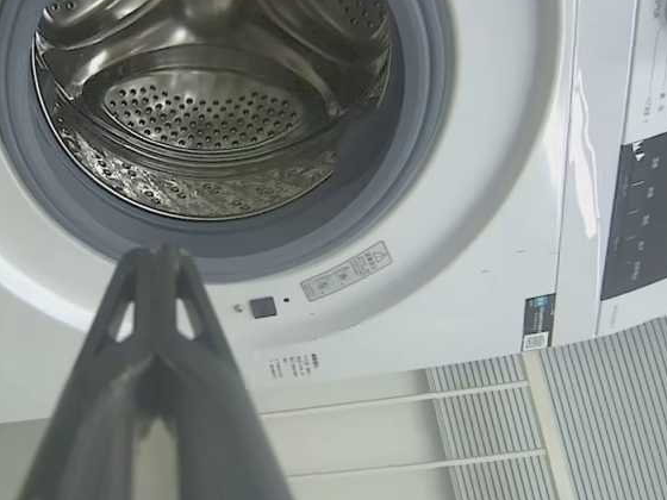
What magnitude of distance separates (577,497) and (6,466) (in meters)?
1.53

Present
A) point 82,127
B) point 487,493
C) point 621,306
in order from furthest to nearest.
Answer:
point 487,493
point 621,306
point 82,127

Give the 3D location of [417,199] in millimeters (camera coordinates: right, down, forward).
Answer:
(64, -41, 503)

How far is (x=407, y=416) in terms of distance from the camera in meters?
1.92

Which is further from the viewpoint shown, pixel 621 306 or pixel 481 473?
pixel 481 473

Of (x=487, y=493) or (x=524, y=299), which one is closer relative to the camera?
(x=524, y=299)

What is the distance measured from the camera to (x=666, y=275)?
0.61m

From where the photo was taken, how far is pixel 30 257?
0.48 m

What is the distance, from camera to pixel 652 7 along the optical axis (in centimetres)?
44.7

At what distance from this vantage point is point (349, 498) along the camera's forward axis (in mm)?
1858

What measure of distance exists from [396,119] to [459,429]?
1.57 metres

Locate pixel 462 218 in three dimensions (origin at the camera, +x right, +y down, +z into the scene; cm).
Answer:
(10.0, -2.6, 51.7)

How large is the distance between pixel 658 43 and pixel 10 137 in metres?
0.48

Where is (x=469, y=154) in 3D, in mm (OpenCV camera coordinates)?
(100, -74, 487)

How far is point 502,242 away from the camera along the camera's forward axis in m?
0.52

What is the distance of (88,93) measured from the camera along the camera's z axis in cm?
47.4

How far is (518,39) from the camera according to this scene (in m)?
0.44

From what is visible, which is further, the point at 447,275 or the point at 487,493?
the point at 487,493

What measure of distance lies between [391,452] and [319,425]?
0.22 metres

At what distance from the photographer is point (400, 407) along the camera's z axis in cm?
192.3

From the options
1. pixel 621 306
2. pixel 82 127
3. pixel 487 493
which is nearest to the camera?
pixel 82 127

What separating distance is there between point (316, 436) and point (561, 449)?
66.9 cm

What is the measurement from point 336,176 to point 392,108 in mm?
75
